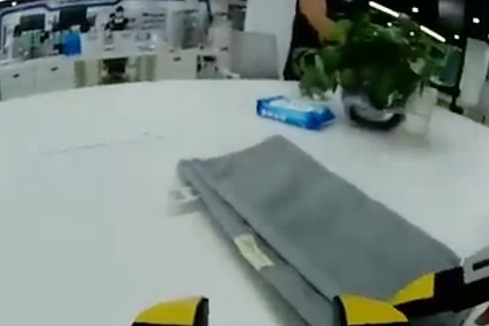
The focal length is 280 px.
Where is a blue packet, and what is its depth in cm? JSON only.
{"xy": [294, 111], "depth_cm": 62.2}
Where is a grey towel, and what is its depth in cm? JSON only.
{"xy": [323, 242], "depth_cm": 25.9}
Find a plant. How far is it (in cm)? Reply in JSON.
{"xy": [380, 62], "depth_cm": 57.9}
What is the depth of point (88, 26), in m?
3.955
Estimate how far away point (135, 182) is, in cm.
34.3
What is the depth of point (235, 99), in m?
0.809
